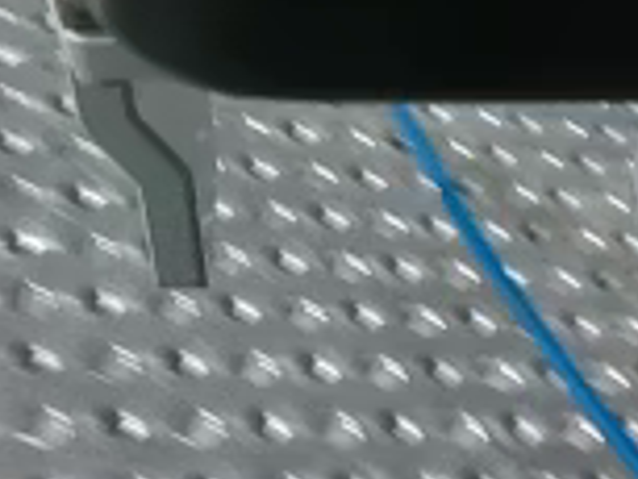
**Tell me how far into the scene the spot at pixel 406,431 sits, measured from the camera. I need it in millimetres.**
252 millimetres

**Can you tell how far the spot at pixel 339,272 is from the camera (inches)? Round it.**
11 inches

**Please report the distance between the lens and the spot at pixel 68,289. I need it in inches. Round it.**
10 inches

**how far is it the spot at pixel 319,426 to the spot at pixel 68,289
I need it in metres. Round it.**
0.06 metres

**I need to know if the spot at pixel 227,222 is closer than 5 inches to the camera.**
Nope

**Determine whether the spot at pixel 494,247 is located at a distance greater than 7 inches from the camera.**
Yep

